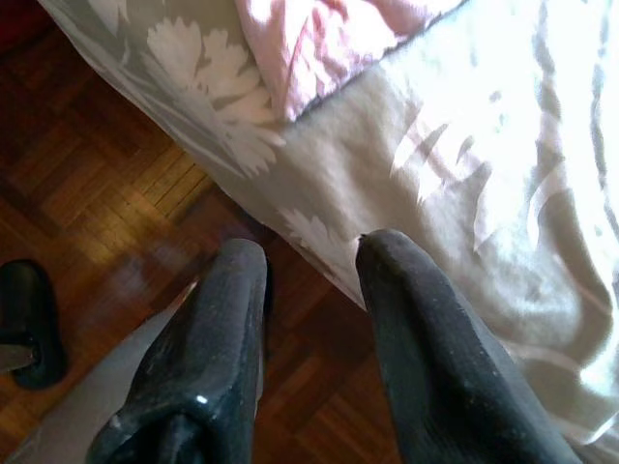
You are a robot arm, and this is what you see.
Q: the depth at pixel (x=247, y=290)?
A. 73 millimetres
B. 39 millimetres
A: A. 73 millimetres
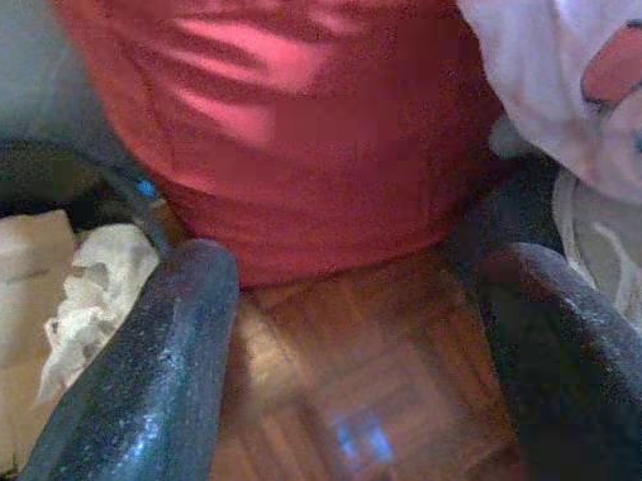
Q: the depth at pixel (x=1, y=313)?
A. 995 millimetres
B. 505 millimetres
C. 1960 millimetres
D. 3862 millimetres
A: B. 505 millimetres
